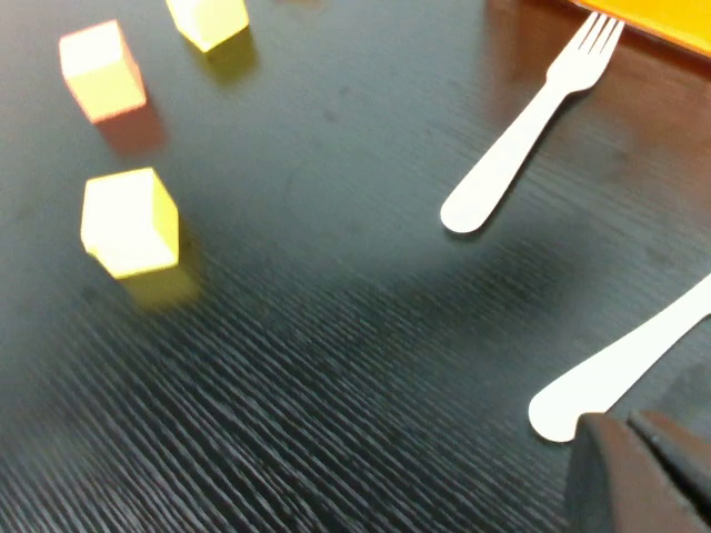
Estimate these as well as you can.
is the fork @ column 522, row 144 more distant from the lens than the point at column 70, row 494 Yes.
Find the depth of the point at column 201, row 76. ~42.6 cm.
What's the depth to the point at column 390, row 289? ~32.6 cm.
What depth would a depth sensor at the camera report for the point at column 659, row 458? ~9.7 cm.
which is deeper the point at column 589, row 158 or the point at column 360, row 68 The point at column 360, row 68.
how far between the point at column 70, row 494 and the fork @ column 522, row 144 ~27.8 cm.
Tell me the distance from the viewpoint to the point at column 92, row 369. ~32.8 cm.
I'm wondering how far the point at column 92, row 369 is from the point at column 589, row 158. ~27.0 cm.
